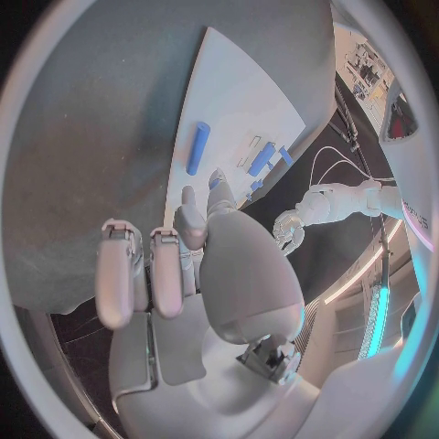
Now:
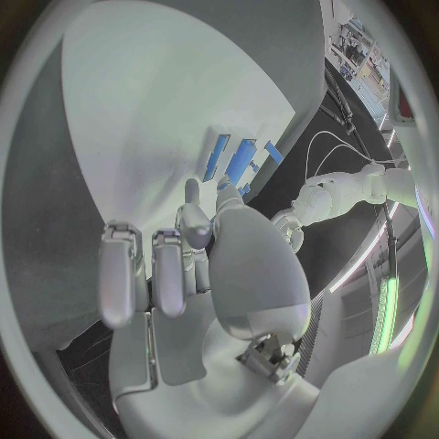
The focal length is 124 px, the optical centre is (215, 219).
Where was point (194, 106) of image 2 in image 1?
[246, 114]
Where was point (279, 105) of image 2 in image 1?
[293, 120]
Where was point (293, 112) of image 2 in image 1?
[303, 125]
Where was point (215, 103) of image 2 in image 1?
[256, 115]
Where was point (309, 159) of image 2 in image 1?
[314, 169]
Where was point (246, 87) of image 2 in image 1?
[275, 107]
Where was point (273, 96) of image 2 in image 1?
[290, 113]
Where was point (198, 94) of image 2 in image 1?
[249, 107]
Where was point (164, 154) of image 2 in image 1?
[222, 138]
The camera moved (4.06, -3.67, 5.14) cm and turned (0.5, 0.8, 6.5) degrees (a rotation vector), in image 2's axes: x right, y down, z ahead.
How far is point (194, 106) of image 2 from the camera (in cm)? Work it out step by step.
Match in image 1: (246, 114)
Lens distortion: too large to triangulate
Depth ≈ 8.0 cm
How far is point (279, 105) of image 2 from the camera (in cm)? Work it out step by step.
Match in image 1: (293, 120)
Lens distortion: too large to triangulate
Depth ≈ 15.7 cm
